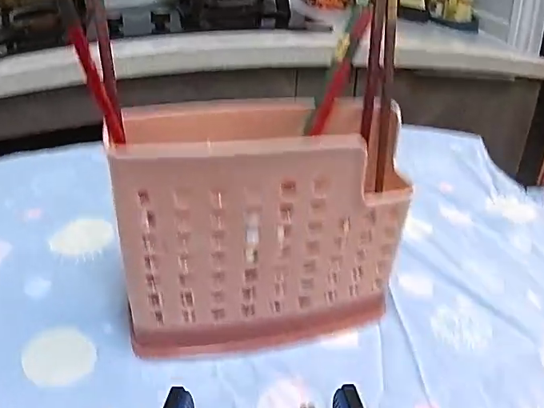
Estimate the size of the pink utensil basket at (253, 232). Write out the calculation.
Actual size ~ 15.9 cm
Edge pixels: (251, 101), (277, 344)
Size in pixels = sqrt((277 - 251)**2 + (344 - 101)**2) = 244 px
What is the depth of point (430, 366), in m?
0.32
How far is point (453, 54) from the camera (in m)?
0.88
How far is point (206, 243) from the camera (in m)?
0.27
